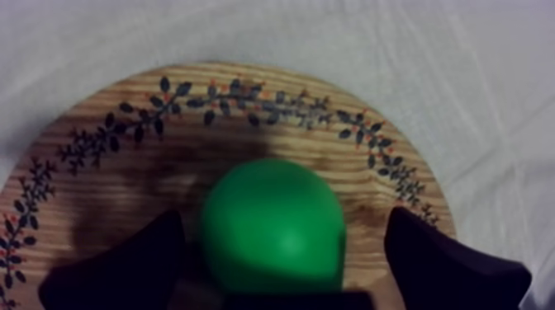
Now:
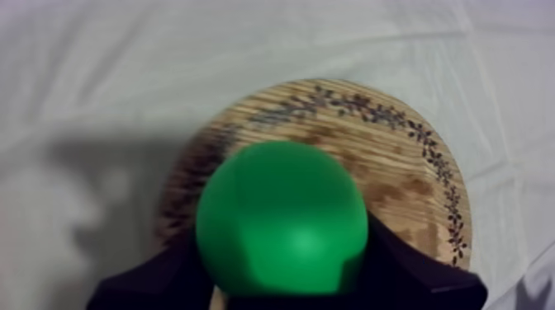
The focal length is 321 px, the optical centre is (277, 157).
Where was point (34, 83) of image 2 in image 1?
out of view
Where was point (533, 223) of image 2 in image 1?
[540, 220]
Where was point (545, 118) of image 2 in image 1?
[541, 78]
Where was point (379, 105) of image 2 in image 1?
[280, 94]
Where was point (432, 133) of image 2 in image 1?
[383, 125]
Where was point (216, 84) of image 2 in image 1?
[26, 107]
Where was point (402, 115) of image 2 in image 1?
[325, 103]
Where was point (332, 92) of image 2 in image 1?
[190, 85]
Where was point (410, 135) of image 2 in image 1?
[344, 135]
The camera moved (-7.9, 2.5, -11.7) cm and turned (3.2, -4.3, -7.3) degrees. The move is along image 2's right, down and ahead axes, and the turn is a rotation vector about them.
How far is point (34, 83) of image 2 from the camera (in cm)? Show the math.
In image 1: out of view, so can't triangulate
Depth ≈ 23.2 cm
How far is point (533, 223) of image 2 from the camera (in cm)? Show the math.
In image 1: (540, 220)
Lens distortion: too large to triangulate
Depth ≈ 35.0 cm
